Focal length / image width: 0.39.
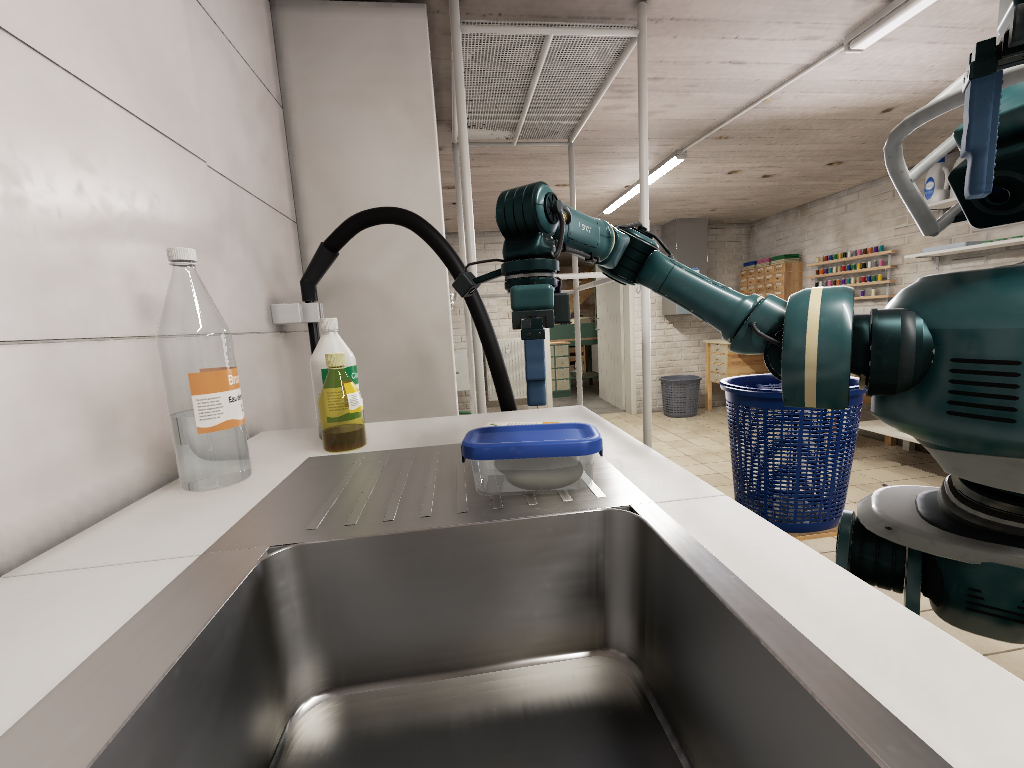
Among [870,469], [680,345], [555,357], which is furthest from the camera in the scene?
[555,357]

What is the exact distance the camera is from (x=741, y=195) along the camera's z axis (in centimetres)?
365.0

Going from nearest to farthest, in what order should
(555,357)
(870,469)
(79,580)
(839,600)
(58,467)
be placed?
(839,600), (79,580), (58,467), (870,469), (555,357)

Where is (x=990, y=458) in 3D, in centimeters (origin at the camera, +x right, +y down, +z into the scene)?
(54.1, 8.4, 49.1)

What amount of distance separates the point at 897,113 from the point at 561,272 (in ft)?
21.93

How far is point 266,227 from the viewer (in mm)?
1088

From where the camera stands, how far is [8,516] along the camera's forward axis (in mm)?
420

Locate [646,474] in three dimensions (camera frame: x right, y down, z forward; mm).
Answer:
(176, 118, 569)

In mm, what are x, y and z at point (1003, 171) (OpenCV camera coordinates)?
(506, -219, 447)

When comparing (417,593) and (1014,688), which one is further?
(417,593)

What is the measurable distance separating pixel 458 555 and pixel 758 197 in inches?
170.89

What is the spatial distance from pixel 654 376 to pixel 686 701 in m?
4.81

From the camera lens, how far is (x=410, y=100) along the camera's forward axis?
1300 mm

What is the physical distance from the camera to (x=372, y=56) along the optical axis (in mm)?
1272

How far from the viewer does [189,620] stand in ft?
1.06

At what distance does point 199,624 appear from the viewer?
0.32m

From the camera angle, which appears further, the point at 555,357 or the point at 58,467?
the point at 555,357

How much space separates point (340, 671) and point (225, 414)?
372 mm

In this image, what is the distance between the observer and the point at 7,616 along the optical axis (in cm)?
34.4

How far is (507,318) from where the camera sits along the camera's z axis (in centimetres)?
462.3

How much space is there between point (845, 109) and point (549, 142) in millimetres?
1466

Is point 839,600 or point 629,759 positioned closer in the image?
point 839,600

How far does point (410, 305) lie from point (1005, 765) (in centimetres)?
136.9
